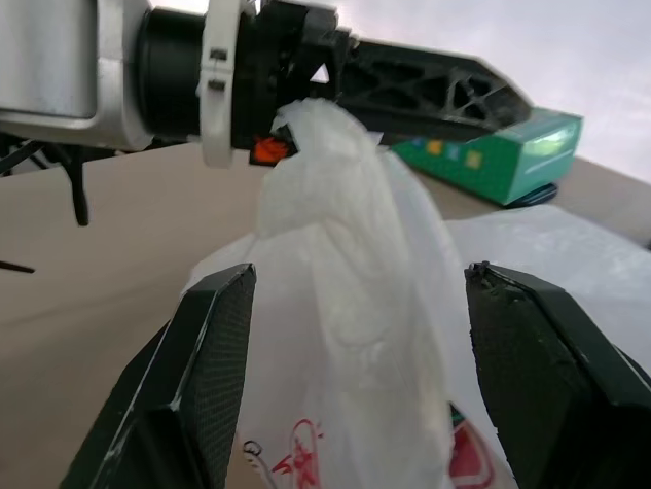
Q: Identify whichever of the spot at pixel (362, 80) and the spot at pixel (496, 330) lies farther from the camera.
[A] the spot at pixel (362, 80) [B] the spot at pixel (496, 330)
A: A
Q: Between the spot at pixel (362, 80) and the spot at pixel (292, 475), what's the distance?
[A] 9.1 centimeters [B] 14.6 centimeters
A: B
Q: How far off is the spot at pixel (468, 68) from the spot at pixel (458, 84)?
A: 0.7 centimeters.
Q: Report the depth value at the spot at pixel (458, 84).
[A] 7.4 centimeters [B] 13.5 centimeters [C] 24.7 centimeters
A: B
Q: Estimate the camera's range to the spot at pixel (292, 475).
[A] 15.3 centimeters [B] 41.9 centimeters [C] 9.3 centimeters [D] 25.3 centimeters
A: A
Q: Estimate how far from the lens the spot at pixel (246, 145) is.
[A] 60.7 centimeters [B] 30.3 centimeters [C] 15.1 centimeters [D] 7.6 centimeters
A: C
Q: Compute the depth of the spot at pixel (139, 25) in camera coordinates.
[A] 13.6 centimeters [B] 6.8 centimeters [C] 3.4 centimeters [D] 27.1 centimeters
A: A
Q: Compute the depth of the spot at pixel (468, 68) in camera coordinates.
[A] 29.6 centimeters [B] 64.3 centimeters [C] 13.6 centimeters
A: C
